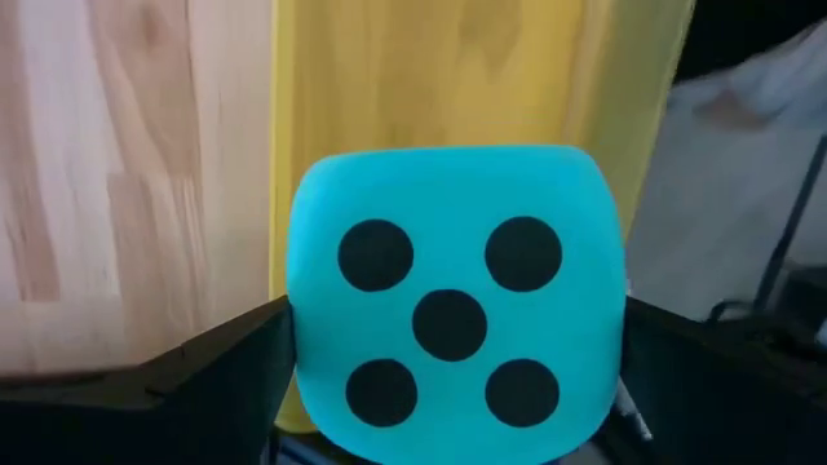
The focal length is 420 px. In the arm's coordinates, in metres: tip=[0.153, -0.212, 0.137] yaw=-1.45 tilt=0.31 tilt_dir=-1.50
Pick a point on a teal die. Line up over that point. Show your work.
Teal die: pixel (446, 310)
Spot straight below the gripper: (455, 309)
Gap right in the image ~ -0.008 m
Gap up in the image ~ 0.008 m
Image right, in the arm's axes = (cos(yaw), sin(yaw)) = (cos(-1.45), sin(-1.45)) = (0.121, -0.993)
Image up, in the arm's axes = (-sin(yaw), cos(yaw)) = (0.993, 0.121)
Move = gap right * image right + gap up * image up = -0.008 * (0.121, -0.993) + 0.008 * (0.993, 0.121) = (0.007, 0.009) m
Goal = tip + move = (0.153, -0.212) + (0.007, 0.009) = (0.160, -0.203) m
Length of the move = sqrt(0.007**2 + 0.009**2) = 0.011 m
Lined up already (within 0.02 m)? 0.011 < 0.02, so yes
